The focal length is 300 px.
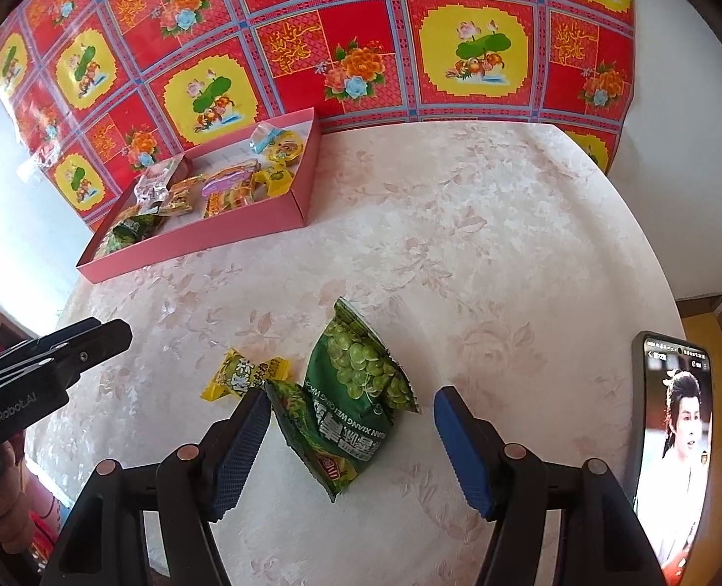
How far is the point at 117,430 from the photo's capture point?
141mm

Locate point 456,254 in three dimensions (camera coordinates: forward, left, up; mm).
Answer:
(172, -56, 23)

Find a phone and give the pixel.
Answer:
(674, 455)

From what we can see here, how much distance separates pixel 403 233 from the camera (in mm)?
190

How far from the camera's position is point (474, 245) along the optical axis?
174 mm

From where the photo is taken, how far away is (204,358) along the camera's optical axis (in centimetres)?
16.3

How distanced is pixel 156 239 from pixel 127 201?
0.200 meters

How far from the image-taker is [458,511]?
9.7 cm

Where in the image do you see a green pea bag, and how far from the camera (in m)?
[353,401], 0.107 m

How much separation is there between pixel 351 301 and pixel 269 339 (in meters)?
0.051

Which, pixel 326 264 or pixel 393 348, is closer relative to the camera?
pixel 393 348

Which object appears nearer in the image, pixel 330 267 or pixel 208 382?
pixel 208 382

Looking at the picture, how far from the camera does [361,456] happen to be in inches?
4.22

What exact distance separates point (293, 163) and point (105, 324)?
0.668ft

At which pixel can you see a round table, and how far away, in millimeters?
(477, 238), 177 millimeters

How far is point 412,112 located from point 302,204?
0.613ft

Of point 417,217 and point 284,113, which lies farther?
point 284,113

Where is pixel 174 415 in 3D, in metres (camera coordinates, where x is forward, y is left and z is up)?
(0.144, 0.110, -0.071)

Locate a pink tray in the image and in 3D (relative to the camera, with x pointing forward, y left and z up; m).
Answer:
(195,240), at (0.212, 0.130, 0.043)

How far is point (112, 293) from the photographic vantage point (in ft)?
0.741

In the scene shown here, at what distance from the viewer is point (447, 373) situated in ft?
0.439
